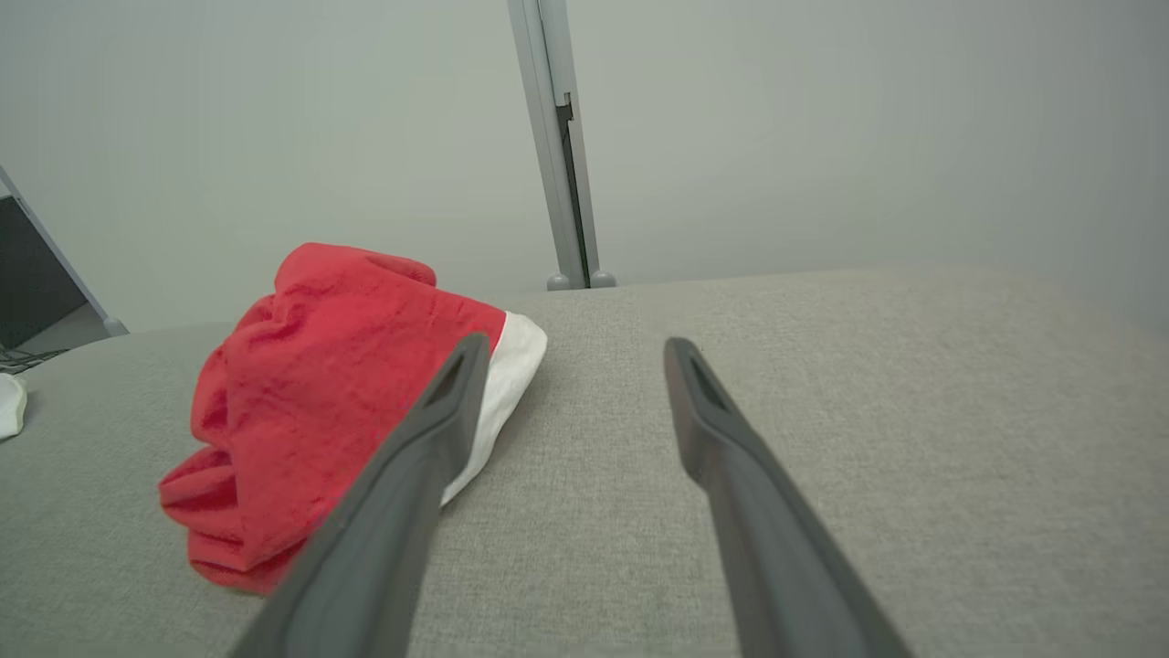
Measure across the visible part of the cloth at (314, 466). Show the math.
True size ≈ 17.3 cm
Opposite edges: (248, 589), (425, 266)
Apparent size = √((425 - 248)² + (589 - 266)²) = 368 px
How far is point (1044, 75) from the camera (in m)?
0.49
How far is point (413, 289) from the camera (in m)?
0.22
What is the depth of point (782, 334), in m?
0.30
